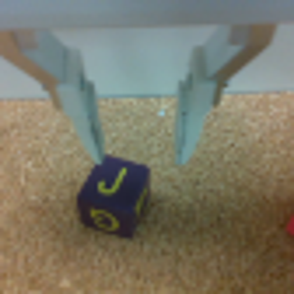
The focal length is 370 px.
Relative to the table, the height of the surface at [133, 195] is 33 millimetres.
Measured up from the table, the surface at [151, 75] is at 18 millimetres.
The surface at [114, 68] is 25 millimetres above the table.
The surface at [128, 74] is 20 millimetres above the table.
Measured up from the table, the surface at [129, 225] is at 18 millimetres.
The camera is 217 millimetres above the table.
